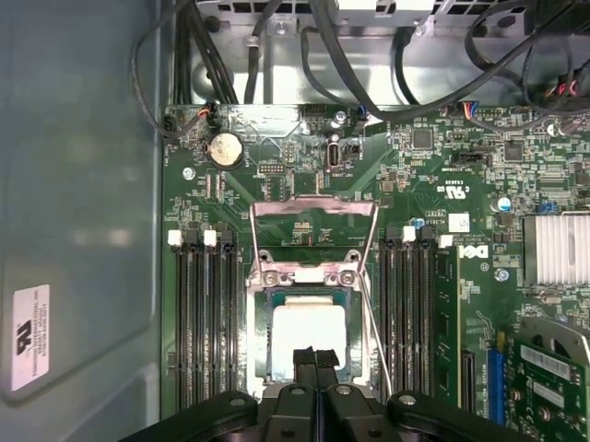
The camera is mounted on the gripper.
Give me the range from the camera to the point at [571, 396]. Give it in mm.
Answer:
I'd estimate 164 mm.
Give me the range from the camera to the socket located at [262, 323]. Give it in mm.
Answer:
I'd estimate 224 mm.
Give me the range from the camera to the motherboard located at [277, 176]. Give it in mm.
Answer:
I'd estimate 231 mm.
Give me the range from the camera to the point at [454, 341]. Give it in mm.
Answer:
I'd estimate 199 mm.
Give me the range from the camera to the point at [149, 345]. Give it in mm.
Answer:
I'd estimate 214 mm.
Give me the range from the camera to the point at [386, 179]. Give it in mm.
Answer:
I'd estimate 231 mm.
